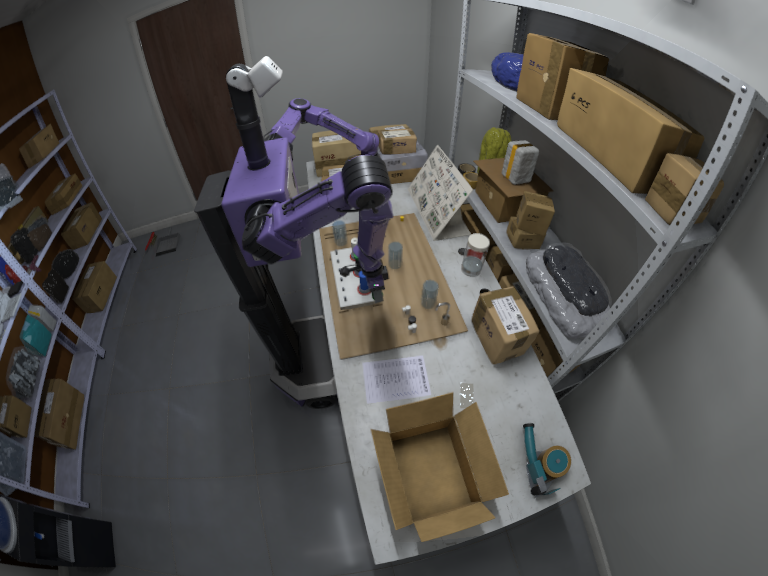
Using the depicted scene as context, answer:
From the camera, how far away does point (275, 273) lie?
7.680ft

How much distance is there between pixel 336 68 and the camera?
6.937 feet

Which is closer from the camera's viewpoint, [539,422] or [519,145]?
[539,422]

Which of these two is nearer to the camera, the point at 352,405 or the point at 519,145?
the point at 352,405

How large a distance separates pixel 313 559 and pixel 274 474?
1.661ft

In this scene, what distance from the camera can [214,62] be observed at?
5.885ft

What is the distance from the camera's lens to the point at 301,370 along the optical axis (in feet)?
5.200

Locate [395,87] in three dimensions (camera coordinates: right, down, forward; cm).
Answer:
(9.6, -167.3, 234.6)

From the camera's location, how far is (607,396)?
1.115 metres

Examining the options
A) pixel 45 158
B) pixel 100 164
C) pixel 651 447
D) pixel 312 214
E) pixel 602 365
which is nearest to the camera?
pixel 312 214

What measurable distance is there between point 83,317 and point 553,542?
147.07 inches

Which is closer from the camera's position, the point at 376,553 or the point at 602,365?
the point at 376,553

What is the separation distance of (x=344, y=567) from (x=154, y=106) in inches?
131.86

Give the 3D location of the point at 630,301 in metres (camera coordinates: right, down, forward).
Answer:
(0.617, 0.034, 0.647)

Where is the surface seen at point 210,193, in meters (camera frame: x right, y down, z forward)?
(-0.510, -0.278, 0.831)

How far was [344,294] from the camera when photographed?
121.9 centimetres

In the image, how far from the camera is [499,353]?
98.9 centimetres

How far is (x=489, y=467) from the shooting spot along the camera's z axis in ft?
2.277

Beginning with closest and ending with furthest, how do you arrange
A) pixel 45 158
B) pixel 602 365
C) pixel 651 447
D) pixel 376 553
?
1. pixel 376 553
2. pixel 651 447
3. pixel 602 365
4. pixel 45 158

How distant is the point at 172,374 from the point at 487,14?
2931 millimetres

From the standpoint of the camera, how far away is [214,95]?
2.000 m

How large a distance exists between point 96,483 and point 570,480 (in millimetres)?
2624

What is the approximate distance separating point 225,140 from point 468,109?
1962 millimetres
